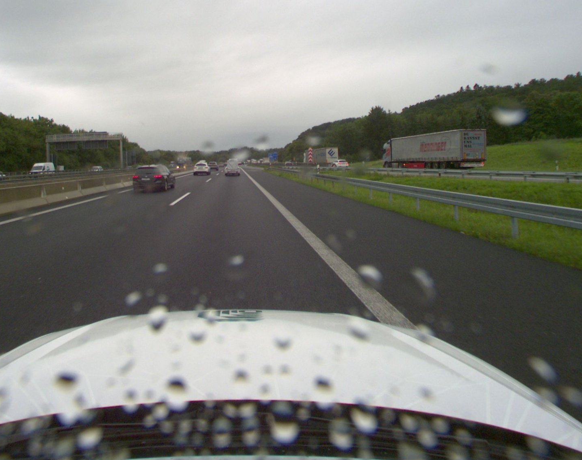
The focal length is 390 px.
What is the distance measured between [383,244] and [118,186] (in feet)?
64.8

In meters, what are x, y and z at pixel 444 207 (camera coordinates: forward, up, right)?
(13.09, 0.77, 4.53)

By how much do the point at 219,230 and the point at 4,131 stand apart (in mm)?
79423

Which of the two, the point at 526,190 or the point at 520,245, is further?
the point at 526,190

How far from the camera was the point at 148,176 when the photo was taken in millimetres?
19137

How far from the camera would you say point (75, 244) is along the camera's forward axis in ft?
23.5

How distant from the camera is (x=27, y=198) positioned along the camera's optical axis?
1254 centimetres

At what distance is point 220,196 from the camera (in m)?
17.3

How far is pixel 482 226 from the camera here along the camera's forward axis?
29.8ft

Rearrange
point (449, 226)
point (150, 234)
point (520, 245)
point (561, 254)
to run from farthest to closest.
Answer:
point (449, 226)
point (150, 234)
point (520, 245)
point (561, 254)

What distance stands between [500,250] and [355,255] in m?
2.52

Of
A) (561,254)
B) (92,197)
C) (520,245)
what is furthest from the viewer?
(92,197)

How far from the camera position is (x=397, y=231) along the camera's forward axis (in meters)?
9.11

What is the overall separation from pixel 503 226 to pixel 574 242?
1354 mm

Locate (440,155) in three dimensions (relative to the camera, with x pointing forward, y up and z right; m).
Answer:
(43.33, 7.88, 15.01)

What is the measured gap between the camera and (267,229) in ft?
29.3

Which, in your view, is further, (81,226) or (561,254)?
(81,226)

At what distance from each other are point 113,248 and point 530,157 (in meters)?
50.9

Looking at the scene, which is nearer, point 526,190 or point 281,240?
point 281,240

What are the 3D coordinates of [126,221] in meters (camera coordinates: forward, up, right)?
(10.18, 0.19, -4.47)

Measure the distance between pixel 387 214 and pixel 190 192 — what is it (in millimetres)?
11259

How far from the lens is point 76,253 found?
6.31 m

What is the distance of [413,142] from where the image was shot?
48.0m
